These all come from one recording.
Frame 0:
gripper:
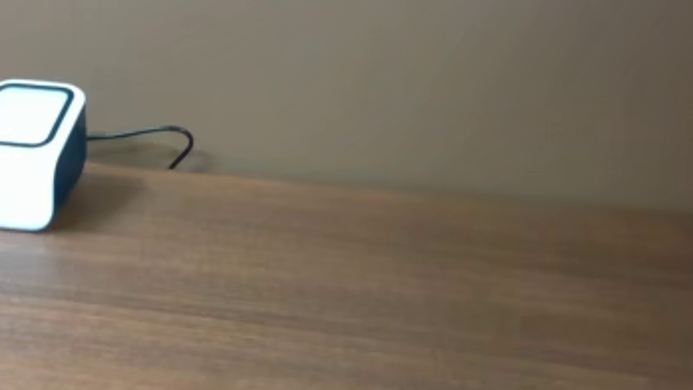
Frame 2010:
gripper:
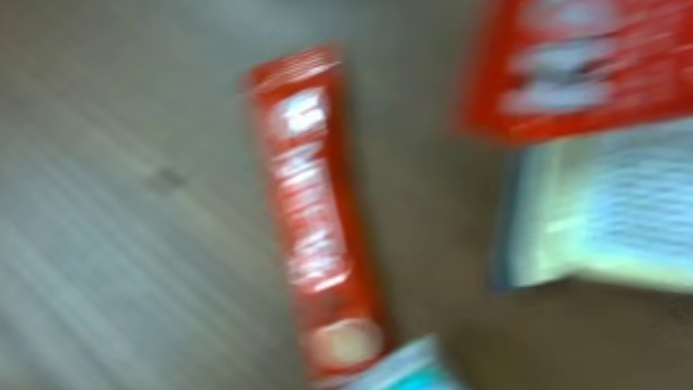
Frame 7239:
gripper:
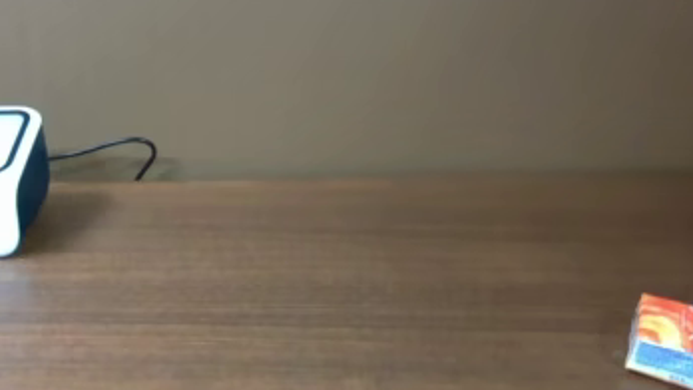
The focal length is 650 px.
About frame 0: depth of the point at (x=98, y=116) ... 61 centimetres
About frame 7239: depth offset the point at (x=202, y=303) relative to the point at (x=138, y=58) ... -14 centimetres
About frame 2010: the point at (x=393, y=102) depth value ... 23 centimetres
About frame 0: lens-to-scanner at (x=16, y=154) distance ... 47 centimetres
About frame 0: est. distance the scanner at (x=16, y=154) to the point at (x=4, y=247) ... 7 centimetres
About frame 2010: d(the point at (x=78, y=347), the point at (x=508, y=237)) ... 19 centimetres
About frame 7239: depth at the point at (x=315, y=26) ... 58 centimetres
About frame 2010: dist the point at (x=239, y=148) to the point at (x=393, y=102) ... 6 centimetres
